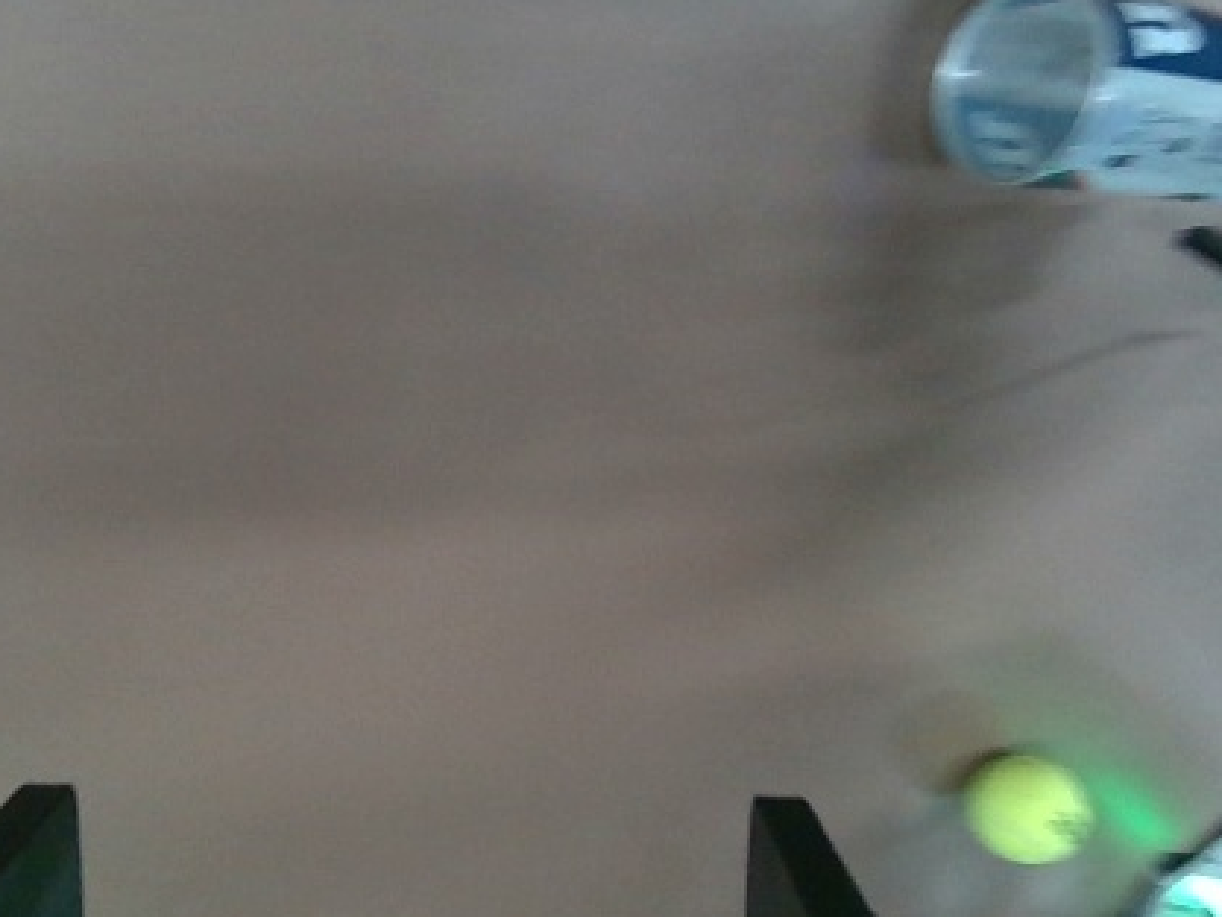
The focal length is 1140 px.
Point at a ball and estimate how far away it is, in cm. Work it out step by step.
Position in the image: (1027, 804)
Endpoints: (965, 808), (1091, 808)
Size in the image = 1091 - 965 = 126 px
True size ≈ 7.5 cm
Distance from the camera = focal length · true size / size in the image = 1140 · 7.5 / 126 = 67.9 cm
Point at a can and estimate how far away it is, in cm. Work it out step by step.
Position in the image: (1068, 80)
Endpoints: (1166, 196), (1185, 4)
Size in the image = √((1185 - 1166)² + (196 - 4)²) = 193 px
True size ≈ 7.0 cm
Distance from the camera = focal length · true size / size in the image = 1140 · 7.0 / 193 = 41.3 cm
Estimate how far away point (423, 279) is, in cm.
41.4
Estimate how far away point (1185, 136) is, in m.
0.409
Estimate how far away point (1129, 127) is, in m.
0.399
